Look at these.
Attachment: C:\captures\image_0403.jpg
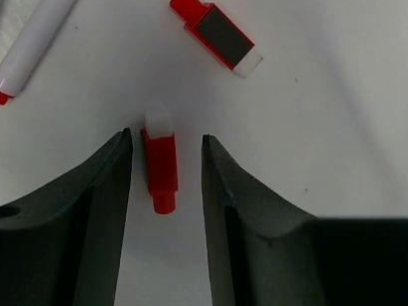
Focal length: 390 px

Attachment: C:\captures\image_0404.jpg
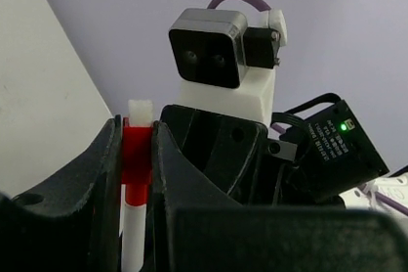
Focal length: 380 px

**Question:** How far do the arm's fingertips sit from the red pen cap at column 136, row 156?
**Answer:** 0.5 in

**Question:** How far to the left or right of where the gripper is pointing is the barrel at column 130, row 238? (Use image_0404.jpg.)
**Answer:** Left: 0.2 in

